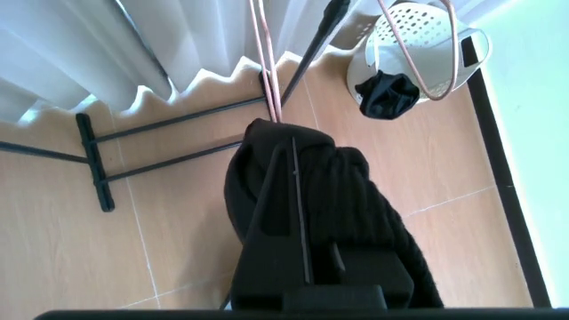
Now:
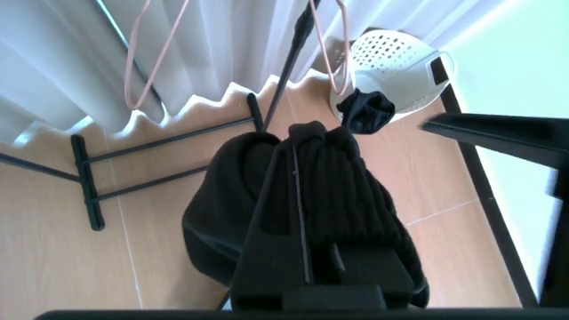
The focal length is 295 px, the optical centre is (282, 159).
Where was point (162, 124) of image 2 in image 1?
[169, 100]
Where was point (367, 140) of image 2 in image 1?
[387, 125]
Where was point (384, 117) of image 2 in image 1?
[407, 102]
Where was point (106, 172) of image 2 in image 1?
[114, 152]
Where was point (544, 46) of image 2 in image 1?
out of view
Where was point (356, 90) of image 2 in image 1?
[380, 72]
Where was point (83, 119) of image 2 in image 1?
[87, 97]
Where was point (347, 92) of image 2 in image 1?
[367, 73]
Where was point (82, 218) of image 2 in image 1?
[91, 199]
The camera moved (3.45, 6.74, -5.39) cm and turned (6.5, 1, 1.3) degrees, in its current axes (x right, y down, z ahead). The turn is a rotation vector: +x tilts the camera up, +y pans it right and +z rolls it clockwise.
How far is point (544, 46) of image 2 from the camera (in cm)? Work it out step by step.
In image 1: out of view, so can't triangulate
Estimated depth ≈ 109.6 cm
